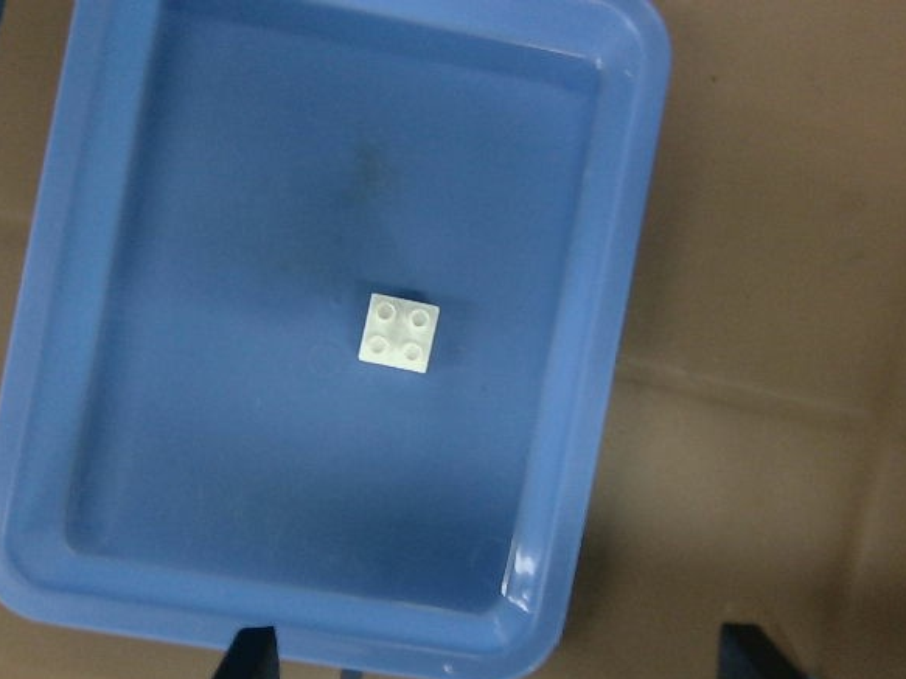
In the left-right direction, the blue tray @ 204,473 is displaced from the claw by 5.2 inches to the left.
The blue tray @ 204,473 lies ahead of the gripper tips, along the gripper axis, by 7.5 inches.
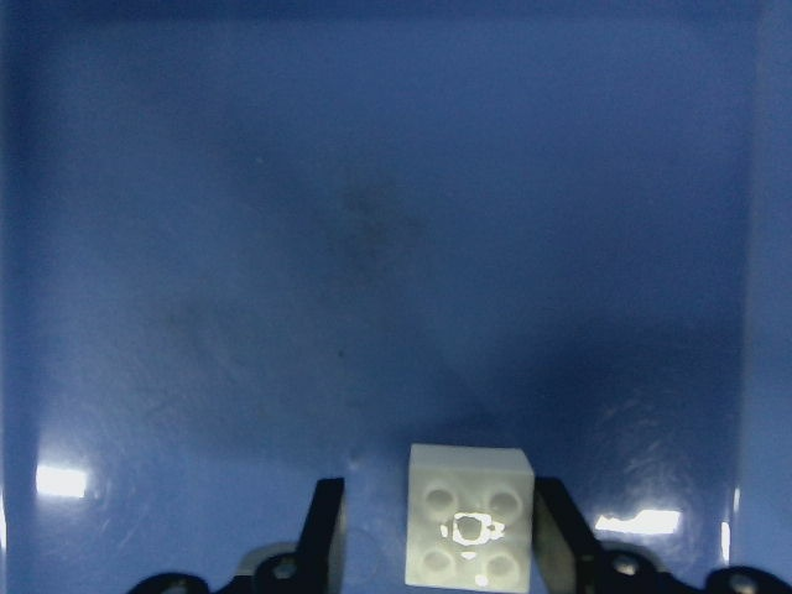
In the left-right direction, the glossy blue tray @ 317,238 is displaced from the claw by 1.4 inches to the left.
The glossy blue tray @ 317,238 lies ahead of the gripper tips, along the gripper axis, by 0.7 inches.
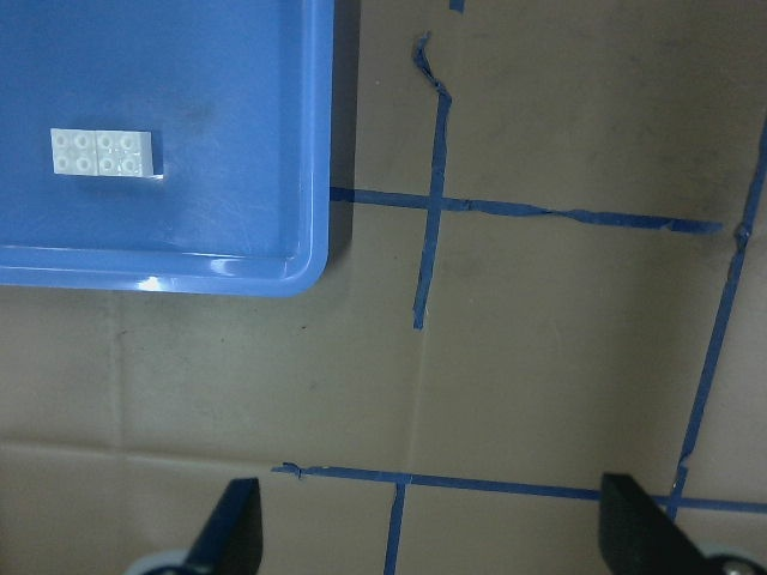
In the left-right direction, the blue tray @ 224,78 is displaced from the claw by 5.1 inches to the left.
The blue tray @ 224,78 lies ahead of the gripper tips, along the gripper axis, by 10.4 inches.
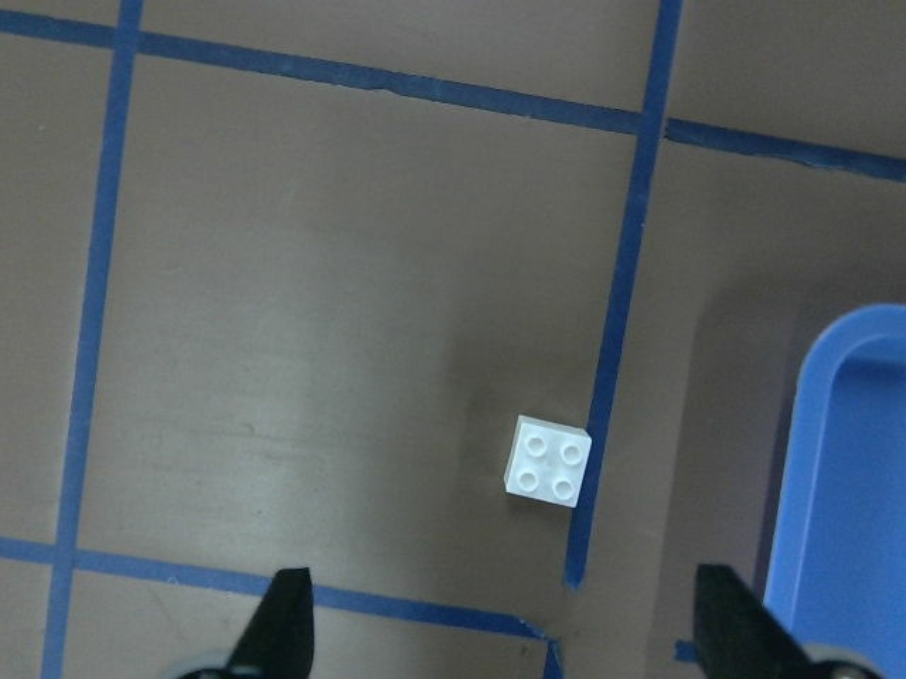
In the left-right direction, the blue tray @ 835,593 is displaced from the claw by 6.6 inches to the right.
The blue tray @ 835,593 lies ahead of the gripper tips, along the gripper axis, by 5.8 inches.
